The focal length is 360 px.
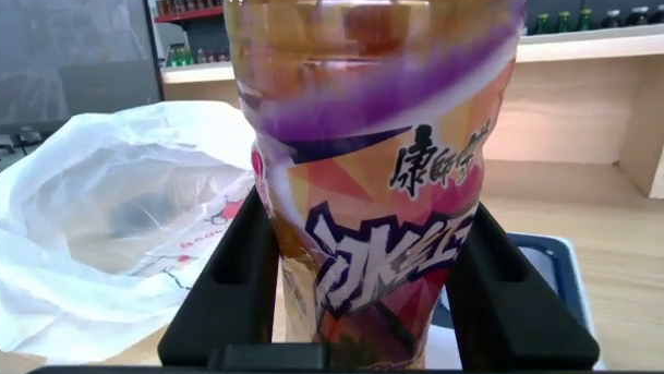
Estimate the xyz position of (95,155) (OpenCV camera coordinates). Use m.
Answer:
(-0.280, -0.037, 0.415)

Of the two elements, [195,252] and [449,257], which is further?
[195,252]

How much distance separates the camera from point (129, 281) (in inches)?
13.75

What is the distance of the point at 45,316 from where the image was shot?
0.931 ft

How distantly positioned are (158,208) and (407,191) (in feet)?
1.558

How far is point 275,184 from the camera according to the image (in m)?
0.078

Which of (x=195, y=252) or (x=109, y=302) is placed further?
(x=195, y=252)

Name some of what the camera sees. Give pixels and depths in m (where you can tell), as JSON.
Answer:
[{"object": "bag", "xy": [103, 233], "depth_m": 0.428}, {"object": "scanner", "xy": [551, 276]}, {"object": "bottle", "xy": [377, 178], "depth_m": 0.068}]

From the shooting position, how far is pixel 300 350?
0.061m

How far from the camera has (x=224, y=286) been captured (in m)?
0.078

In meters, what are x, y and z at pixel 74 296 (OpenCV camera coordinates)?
(-0.223, 0.094, 0.302)

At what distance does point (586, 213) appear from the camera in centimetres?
39.6

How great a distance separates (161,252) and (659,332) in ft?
1.507

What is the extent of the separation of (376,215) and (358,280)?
0.062 ft

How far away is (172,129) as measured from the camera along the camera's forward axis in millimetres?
448

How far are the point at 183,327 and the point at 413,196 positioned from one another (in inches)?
2.04

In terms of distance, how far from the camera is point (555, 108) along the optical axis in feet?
1.601

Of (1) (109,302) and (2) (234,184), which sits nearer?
(1) (109,302)
